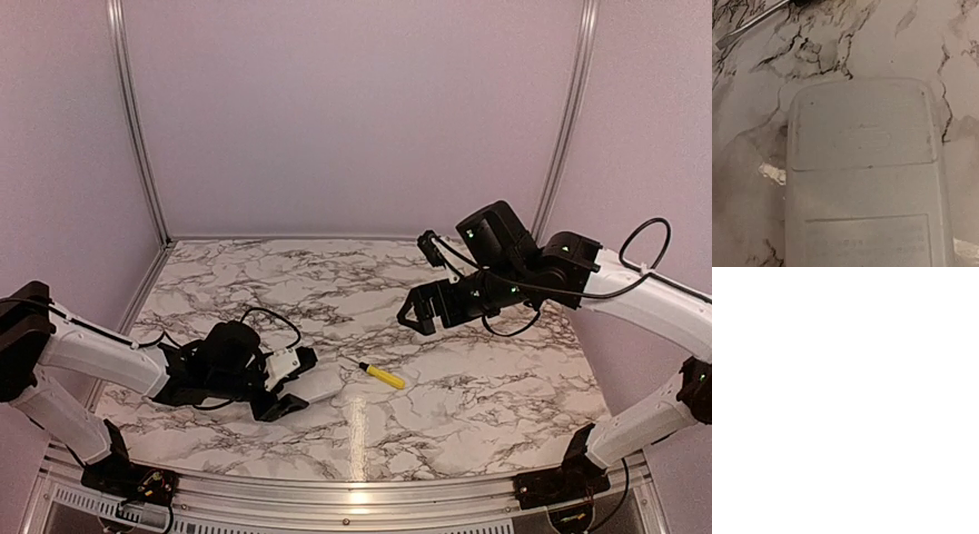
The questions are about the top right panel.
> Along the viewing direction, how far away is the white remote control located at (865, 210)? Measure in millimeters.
About 92 millimeters from the camera.
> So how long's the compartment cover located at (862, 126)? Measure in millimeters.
Roughly 49 millimeters at its longest.
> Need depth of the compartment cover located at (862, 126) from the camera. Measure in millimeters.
Depth: 103 millimeters.
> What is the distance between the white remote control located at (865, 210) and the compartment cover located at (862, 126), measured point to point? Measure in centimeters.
Approximately 2.8 centimeters.
